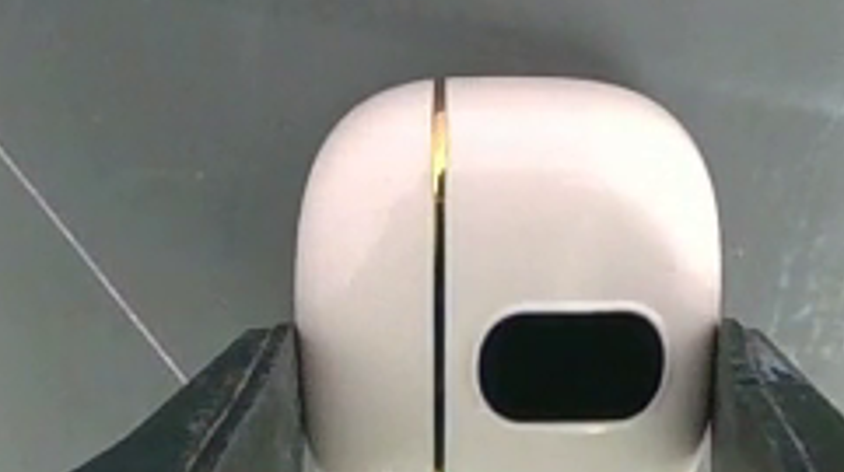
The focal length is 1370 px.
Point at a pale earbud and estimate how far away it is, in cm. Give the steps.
Position in the image: (506, 267)
Edges: (295, 318), (719, 318)
Apparent size = 719 − 295 = 424 px
Actual size ≈ 4.2 cm
Depth = focal length × actual size / apparent size = 1370 × 4.2 / 424 = 13.6 cm
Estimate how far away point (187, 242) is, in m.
0.16
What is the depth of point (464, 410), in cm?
13.5
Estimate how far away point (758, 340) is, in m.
0.14
